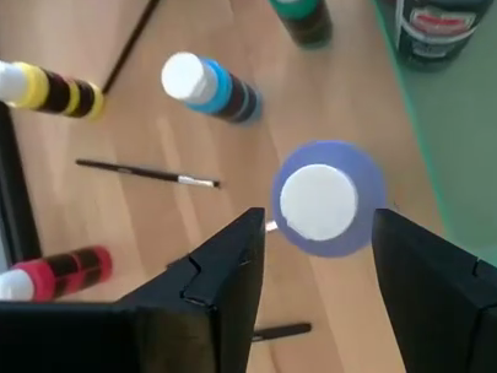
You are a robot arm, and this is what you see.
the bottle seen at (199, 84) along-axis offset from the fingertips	12.9 cm
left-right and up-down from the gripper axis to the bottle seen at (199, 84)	left by 5.7 cm, up by 1.7 cm
